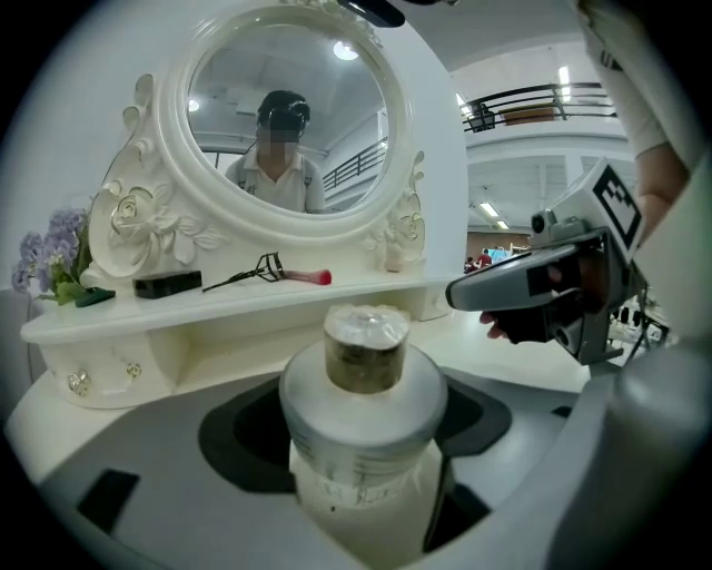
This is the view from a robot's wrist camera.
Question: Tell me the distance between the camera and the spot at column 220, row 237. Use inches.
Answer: 7.2 inches

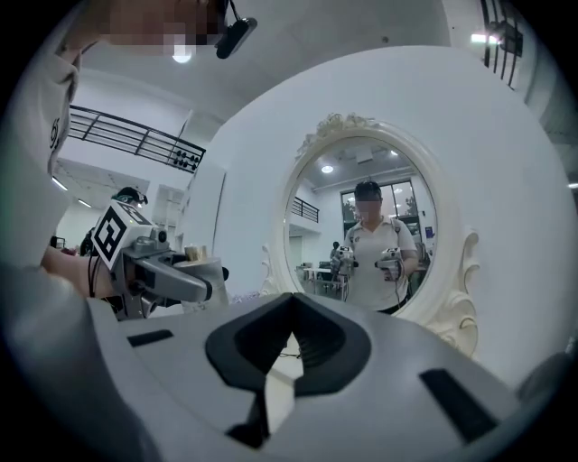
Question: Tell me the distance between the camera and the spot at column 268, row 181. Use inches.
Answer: 25.1 inches

